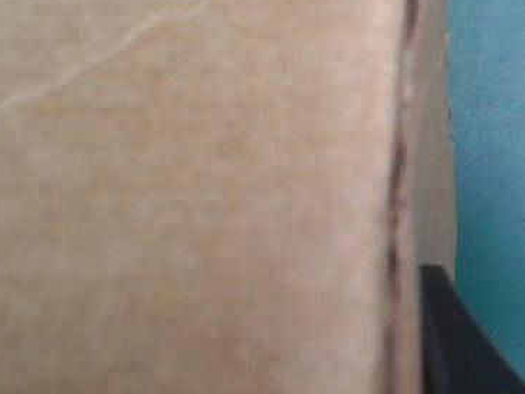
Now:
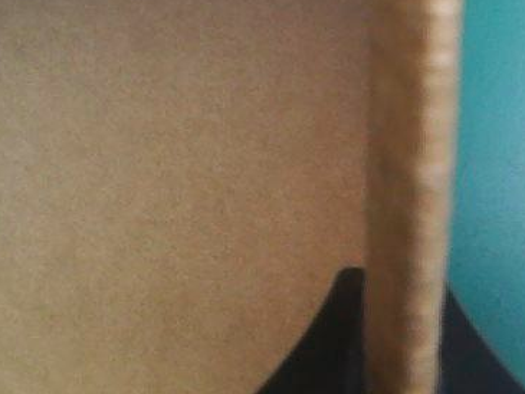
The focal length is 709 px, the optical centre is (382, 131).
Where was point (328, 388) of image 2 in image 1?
on the gripper
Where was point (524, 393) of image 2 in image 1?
on the gripper
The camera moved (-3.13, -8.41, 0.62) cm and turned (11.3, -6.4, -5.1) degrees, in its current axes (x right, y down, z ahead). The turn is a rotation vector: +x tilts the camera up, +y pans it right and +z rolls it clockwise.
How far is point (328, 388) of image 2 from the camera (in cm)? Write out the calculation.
Same point in image 1: it moves with the camera, so can't triangulate
Depth by eye: about 8.1 cm
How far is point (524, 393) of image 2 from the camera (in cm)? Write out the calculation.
Same point in image 1: it moves with the camera, so can't triangulate
Depth by eye: about 8.2 cm
